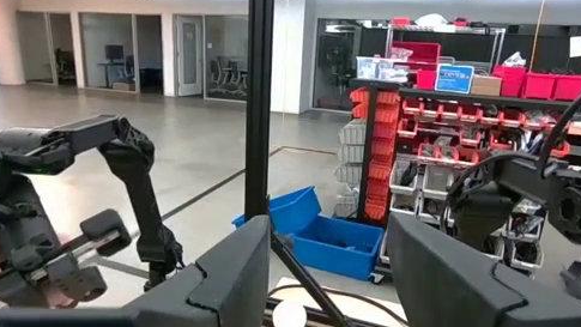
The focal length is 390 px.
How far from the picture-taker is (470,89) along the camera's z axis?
83.50 inches

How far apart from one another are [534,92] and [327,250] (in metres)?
1.495

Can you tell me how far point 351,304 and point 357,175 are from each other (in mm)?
2130

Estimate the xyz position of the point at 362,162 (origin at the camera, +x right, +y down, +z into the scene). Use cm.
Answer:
(54.0, -0.8, 290.3)

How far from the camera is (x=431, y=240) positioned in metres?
0.085

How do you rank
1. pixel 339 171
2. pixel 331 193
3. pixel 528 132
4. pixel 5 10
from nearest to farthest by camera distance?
1. pixel 528 132
2. pixel 339 171
3. pixel 331 193
4. pixel 5 10

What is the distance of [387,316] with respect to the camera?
0.866 meters

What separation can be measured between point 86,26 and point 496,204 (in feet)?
22.961

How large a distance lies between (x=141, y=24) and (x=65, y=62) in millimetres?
1402

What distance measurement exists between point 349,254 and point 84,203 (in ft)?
8.112

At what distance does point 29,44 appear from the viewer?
6166mm

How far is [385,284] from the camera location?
2509 millimetres

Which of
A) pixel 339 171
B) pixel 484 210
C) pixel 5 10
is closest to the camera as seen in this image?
pixel 484 210

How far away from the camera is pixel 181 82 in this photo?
251.10 inches

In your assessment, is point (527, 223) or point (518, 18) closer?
point (527, 223)

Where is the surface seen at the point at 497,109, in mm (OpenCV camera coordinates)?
(1142, -296, 2115)

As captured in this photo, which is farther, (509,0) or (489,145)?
(509,0)

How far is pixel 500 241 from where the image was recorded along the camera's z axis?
2235mm

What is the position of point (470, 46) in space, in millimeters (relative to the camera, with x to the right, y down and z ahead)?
(1968, -1284, 4203)

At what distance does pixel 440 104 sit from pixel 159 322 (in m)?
2.370

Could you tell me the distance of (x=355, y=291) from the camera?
241.5cm

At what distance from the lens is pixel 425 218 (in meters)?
2.335

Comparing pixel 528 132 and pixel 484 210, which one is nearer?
pixel 484 210
